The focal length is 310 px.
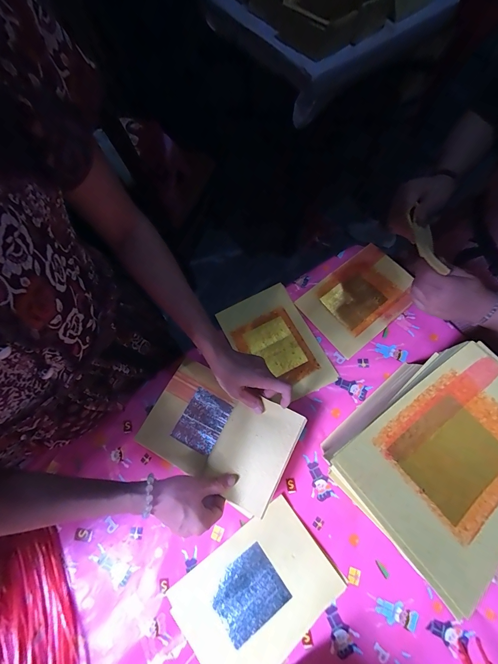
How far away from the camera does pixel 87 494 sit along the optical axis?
0.365 metres

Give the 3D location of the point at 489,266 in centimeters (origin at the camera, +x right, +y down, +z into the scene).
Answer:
(40.4, -11.0, 51.6)

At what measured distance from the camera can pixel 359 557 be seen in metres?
0.485

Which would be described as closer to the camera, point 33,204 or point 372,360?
point 33,204

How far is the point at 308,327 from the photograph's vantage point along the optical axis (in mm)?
624

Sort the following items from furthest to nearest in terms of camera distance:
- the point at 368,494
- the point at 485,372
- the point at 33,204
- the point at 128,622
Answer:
1. the point at 128,622
2. the point at 485,372
3. the point at 368,494
4. the point at 33,204

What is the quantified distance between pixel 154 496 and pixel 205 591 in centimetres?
22.0

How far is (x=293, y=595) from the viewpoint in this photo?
0.465m

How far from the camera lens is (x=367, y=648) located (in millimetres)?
445

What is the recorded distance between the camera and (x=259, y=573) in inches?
18.75

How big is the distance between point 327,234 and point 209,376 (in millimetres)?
1182

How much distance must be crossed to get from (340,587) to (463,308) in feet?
1.505

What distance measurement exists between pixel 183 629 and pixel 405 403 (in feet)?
1.528

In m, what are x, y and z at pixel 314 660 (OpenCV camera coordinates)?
(0.094, 0.473, 0.442)

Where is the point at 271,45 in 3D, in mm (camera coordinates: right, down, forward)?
(62, -792, 850)

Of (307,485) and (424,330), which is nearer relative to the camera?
(307,485)

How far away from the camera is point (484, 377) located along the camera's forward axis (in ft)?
1.158

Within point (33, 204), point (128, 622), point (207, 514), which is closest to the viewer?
point (33, 204)

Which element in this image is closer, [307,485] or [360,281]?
[307,485]

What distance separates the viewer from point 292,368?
1.945ft

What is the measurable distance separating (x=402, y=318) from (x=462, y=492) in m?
0.360

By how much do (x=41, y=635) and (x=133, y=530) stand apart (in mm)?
177

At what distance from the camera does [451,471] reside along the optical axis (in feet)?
1.077
